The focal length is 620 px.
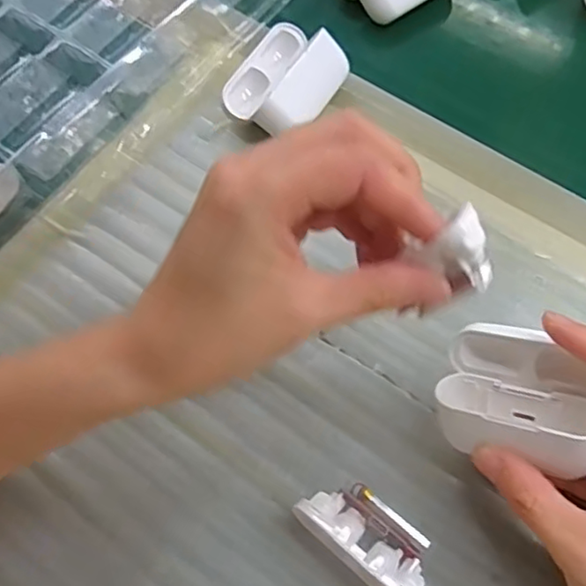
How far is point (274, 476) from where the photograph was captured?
27.4 centimetres

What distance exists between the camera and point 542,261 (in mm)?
301

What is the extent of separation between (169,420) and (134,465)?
0.025 meters

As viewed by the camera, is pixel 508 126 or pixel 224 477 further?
pixel 508 126

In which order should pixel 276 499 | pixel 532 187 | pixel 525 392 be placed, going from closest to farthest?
pixel 525 392
pixel 276 499
pixel 532 187

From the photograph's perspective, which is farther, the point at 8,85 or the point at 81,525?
the point at 8,85

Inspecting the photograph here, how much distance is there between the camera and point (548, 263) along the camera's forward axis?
0.983 ft

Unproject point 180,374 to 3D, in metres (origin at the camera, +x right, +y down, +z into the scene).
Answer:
(-0.036, 0.026, 0.202)

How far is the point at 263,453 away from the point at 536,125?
25.0 centimetres

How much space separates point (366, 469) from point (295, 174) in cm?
14.3

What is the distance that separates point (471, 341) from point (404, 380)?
4.5cm

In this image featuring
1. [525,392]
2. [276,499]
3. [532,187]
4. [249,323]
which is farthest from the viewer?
[532,187]

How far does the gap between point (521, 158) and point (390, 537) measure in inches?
9.43

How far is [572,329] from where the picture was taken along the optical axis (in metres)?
0.213

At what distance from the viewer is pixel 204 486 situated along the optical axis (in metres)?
0.275

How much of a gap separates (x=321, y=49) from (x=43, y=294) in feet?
0.641

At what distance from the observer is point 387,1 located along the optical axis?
0.372m

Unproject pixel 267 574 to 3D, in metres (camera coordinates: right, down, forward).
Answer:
(-0.010, 0.119, 0.258)

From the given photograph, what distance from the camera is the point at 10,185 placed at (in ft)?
1.136

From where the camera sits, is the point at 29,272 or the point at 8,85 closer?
the point at 29,272

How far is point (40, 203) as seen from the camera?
0.353m

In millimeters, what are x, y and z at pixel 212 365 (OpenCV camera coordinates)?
(-26, 24, 204)

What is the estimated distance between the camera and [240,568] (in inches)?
10.23
